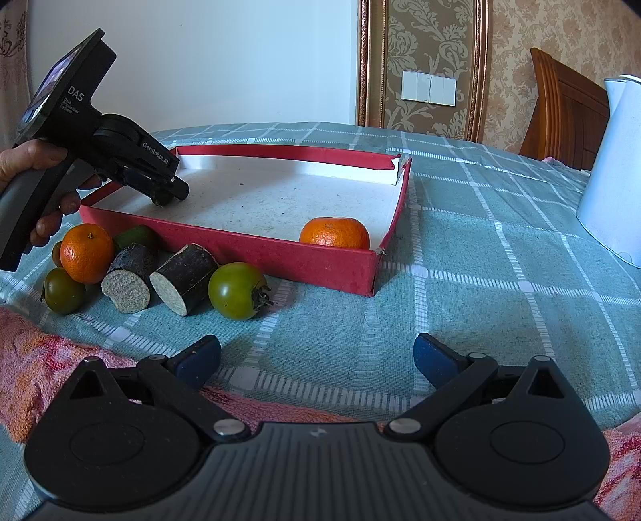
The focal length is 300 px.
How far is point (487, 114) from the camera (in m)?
0.802
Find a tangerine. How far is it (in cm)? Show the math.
Position in the image: (341, 232)
Endpoints: (302, 229), (368, 234)
Size in pixels = √((368 − 302)² + (234 − 229)²) = 66 px
Physical size ≈ 4.3 cm
Depth = focal length × physical size / size in pixels = 300 × 4.3 / 66 = 19.5 cm
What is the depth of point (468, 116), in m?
0.767
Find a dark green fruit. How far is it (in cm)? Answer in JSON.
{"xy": [63, 293], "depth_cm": 15.4}
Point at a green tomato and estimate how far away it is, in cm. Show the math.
Position in the image: (239, 288)
Endpoints: (211, 302), (265, 279)
Size in pixels = √((265 − 211)² + (302 − 279)²) = 59 px
Physical size ≈ 3.4 cm
Depth = focal length × physical size / size in pixels = 300 × 3.4 / 59 = 17.3 cm
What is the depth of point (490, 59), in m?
0.668
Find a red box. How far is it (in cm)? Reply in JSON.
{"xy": [332, 180], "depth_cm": 32.8}
